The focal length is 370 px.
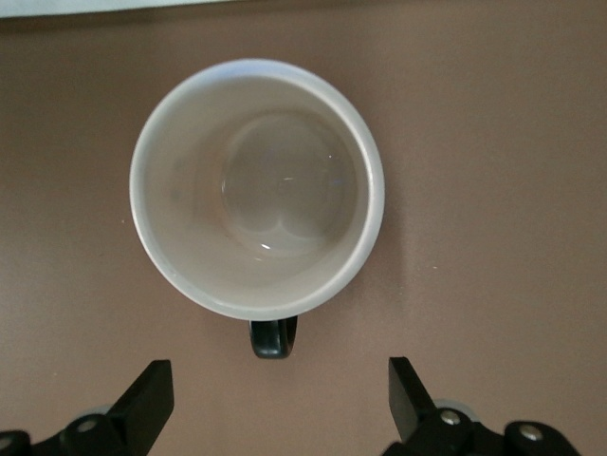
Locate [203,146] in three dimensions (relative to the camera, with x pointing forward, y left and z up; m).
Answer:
(0.194, 0.054, 0.044)

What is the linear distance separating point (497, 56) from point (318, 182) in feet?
0.398

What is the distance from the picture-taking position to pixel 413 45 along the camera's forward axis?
0.204 metres

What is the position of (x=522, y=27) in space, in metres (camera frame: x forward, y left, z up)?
(0.199, -0.118, 0.111)

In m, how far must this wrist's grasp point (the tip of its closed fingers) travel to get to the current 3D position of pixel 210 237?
0.074

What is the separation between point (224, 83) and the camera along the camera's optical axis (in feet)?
0.463

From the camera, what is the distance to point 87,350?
0.805ft

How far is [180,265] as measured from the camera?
0.483 feet

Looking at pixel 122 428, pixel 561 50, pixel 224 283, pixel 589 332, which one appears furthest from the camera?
pixel 589 332

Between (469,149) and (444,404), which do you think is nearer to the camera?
(469,149)

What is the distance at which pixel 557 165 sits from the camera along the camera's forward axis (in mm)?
208

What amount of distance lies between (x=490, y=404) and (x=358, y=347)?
0.300 ft

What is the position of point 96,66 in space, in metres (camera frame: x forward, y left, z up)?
(0.218, 0.126, 0.098)

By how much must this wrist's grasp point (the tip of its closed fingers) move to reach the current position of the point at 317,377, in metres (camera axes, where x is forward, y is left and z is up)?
(0.073, -0.018, -0.036)

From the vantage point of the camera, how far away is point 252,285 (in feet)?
0.538

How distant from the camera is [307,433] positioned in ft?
0.796

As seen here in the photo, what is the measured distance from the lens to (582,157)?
0.206 meters

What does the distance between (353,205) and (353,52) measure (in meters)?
0.087

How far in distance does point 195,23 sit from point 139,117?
64 millimetres

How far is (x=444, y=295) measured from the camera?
22.3cm

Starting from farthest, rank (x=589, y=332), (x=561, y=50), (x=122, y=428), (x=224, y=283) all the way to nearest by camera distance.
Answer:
(x=589, y=332) → (x=561, y=50) → (x=224, y=283) → (x=122, y=428)

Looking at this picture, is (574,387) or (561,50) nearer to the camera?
(561,50)

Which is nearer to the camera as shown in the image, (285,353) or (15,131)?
(285,353)

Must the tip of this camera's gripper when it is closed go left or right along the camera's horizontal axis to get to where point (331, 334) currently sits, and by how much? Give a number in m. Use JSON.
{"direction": "right", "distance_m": 0.027}

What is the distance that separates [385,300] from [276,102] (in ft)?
0.433

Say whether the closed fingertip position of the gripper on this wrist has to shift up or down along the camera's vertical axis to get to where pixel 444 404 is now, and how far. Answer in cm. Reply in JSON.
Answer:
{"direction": "down", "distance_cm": 5.1}

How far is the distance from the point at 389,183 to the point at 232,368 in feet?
0.506
